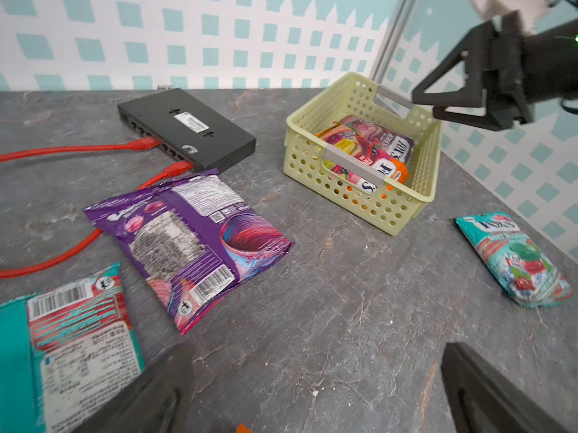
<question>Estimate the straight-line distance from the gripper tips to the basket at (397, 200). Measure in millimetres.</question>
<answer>Around 269 mm.</answer>
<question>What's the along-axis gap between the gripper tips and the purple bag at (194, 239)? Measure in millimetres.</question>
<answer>Around 155 mm.</answer>
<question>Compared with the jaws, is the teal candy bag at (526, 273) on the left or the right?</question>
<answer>Right.</answer>
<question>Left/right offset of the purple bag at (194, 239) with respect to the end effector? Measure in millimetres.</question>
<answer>Left: 119 mm.</answer>
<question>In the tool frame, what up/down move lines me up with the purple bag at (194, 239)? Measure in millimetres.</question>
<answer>Down: 48 mm.</answer>
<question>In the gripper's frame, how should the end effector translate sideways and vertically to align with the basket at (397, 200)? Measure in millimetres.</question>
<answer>Right: 106 mm, down: 49 mm.</answer>
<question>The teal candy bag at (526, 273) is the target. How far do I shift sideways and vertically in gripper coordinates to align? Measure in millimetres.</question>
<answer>Right: 300 mm, down: 149 mm.</answer>
